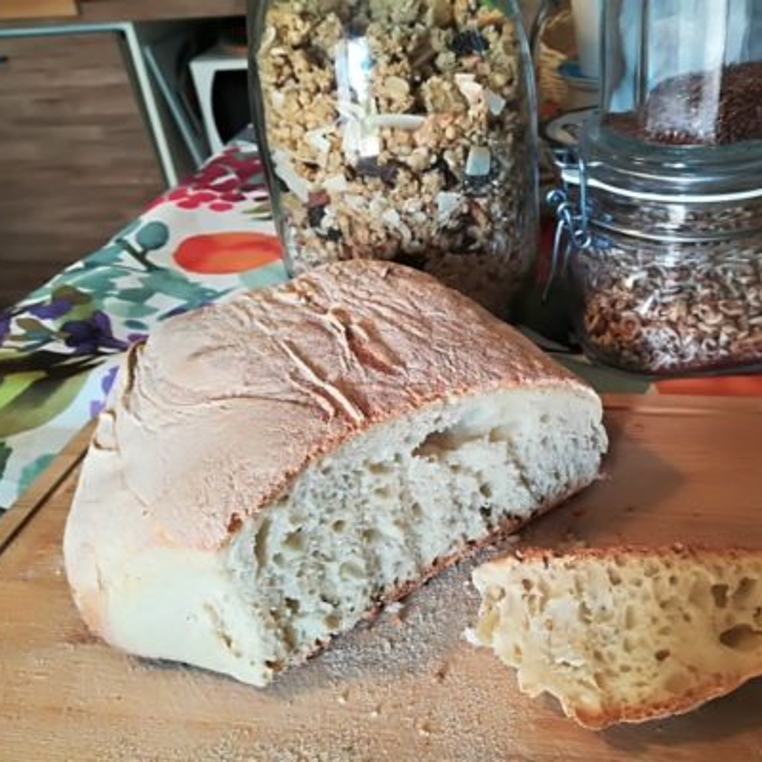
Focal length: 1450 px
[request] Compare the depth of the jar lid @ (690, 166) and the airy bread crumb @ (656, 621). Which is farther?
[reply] Farther: the jar lid
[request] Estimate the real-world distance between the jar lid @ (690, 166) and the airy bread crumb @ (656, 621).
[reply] Approximately 19.1 centimetres.
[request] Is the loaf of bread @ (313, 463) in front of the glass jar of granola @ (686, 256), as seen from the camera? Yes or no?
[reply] Yes.
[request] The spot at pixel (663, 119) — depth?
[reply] Somewhere near 60.2 centimetres.
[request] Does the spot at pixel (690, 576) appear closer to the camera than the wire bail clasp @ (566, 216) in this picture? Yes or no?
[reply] Yes.
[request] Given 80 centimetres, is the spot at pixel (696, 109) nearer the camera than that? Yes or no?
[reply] Yes.
